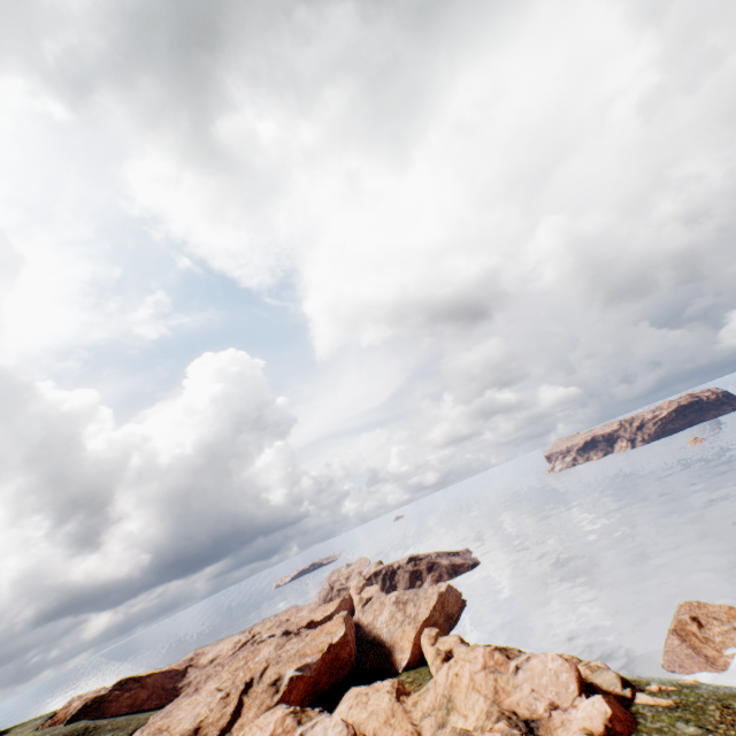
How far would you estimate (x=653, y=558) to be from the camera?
72.0m

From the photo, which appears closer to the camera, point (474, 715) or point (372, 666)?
point (474, 715)

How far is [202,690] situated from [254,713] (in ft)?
90.7

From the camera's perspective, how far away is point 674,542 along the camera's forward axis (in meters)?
75.0

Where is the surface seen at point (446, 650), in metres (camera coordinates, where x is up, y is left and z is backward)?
(-48.67, -13.58, -63.44)

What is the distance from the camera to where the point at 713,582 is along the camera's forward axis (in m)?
57.0

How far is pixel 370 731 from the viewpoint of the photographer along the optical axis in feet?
139

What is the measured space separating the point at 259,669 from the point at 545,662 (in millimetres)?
51362

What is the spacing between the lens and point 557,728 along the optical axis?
35125 millimetres

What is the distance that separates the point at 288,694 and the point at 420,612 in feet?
110

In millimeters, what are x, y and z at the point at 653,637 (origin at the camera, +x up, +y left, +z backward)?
(-37213, -39435, -50781)

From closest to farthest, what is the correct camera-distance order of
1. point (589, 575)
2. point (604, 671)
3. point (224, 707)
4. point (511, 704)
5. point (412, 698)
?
point (511, 704)
point (604, 671)
point (412, 698)
point (224, 707)
point (589, 575)

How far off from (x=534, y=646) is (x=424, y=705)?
25526mm

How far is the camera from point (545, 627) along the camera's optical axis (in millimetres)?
64562

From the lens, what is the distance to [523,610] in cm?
7394

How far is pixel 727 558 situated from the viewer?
61656 mm

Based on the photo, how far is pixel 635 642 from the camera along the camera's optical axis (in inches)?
2024

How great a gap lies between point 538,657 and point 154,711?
77.9 m

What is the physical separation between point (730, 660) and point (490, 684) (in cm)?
2745

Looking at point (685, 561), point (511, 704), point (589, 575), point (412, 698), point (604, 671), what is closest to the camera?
point (511, 704)

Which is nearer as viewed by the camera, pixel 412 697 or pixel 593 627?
pixel 412 697

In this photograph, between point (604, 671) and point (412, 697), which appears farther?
point (412, 697)

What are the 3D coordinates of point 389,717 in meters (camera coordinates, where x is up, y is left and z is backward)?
(-41.82, -2.55, -44.09)
